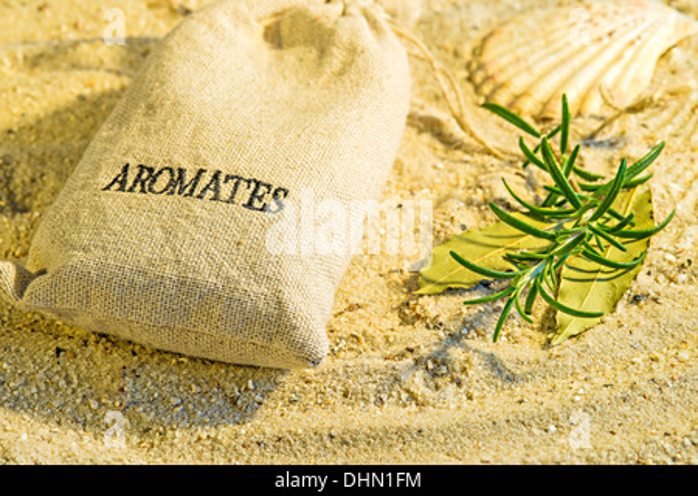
| depth at the rosemary sprig at (568, 213) | 30.9 cm |
| camera range to the green leaf at (602, 278) | 31.4 cm |
| the rosemary sprig at (568, 213) span across | 4.9 cm |
